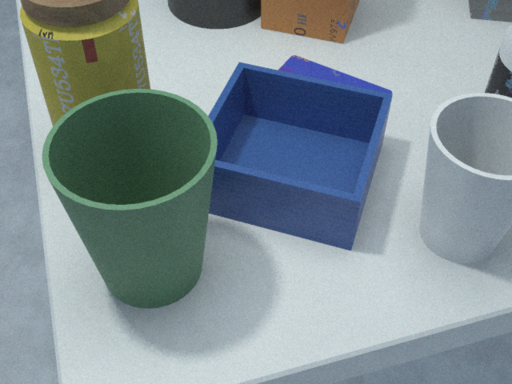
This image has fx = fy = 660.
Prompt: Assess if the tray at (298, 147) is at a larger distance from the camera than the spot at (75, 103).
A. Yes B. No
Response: A.

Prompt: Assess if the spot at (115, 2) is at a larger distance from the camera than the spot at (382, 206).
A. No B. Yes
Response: A.

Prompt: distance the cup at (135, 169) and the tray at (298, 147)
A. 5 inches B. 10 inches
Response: A.

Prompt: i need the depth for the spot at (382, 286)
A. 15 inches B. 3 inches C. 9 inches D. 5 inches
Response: A.

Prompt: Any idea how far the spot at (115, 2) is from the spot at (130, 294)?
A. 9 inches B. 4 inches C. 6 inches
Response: C.

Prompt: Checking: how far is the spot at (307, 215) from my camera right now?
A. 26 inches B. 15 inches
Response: B.

